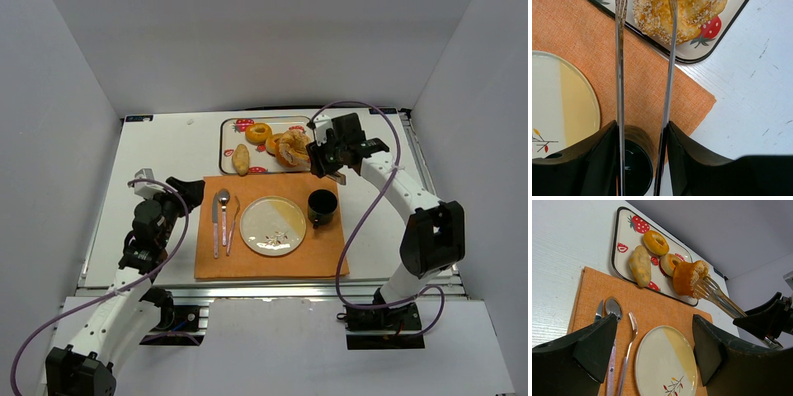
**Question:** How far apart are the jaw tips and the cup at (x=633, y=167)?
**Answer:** ~3.8 inches

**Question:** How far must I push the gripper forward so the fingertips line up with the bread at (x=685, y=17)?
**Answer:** ~4.9 inches

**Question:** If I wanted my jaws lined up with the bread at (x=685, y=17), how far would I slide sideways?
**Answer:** 1.8 inches to the right

